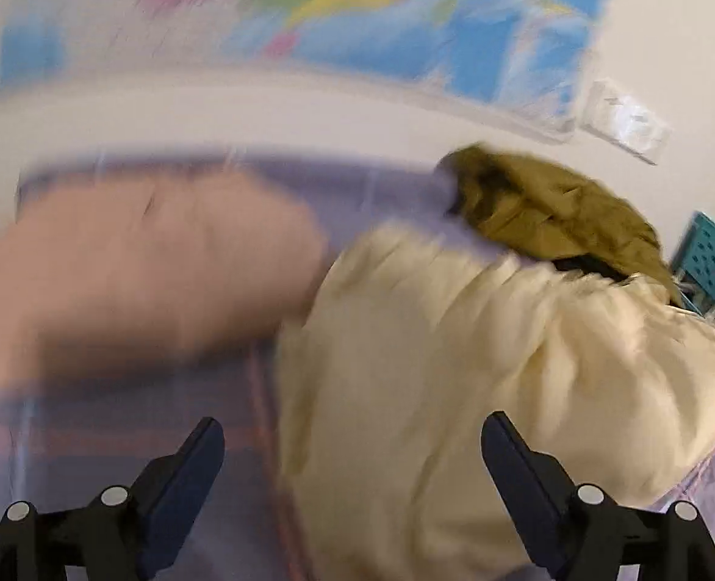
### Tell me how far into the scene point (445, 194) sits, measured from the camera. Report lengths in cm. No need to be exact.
49

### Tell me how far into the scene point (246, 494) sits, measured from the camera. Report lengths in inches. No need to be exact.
7

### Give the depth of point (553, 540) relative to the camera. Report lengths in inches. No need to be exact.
2

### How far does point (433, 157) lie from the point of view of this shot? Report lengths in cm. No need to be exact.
48

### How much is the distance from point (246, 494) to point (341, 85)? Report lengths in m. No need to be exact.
0.41

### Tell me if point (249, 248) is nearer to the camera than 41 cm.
yes

